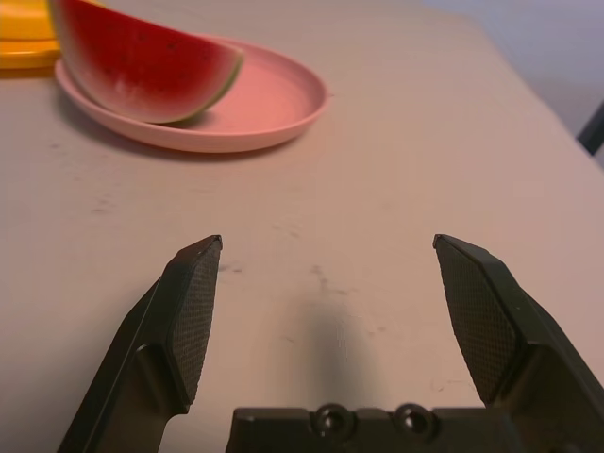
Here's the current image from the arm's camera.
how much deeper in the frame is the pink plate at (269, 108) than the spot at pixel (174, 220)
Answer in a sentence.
I'd say 10.0 cm.
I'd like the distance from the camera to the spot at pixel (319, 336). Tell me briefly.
Somewhere near 16.4 cm.
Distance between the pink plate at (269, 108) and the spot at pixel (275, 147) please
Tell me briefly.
Close to 5.0 cm.
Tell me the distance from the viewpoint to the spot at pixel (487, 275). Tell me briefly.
Maybe 9.5 cm.
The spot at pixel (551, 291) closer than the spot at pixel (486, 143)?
Yes.
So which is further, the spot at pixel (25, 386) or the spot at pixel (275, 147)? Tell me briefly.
Probably the spot at pixel (275, 147).
